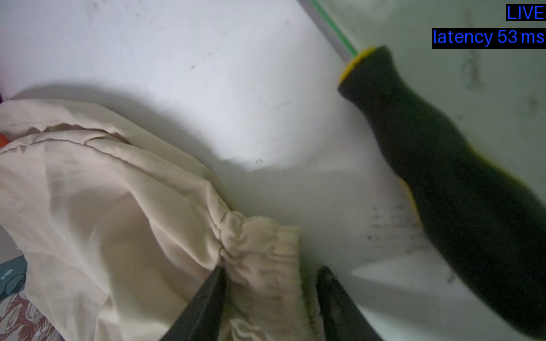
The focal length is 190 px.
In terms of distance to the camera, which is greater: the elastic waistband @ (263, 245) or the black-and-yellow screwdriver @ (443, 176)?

elastic waistband

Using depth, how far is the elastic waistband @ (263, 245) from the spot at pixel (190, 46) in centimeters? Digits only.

10.7

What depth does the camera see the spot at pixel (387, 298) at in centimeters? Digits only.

8.5

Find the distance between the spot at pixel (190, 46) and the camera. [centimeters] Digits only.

10.6

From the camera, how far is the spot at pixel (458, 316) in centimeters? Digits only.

7.3

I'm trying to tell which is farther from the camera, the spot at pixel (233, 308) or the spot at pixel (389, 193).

spot at pixel (233, 308)

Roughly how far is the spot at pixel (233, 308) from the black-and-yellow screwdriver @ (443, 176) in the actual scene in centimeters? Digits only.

10.3

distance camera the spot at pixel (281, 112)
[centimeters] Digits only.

8.9

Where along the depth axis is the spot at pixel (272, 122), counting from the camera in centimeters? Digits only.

9.2

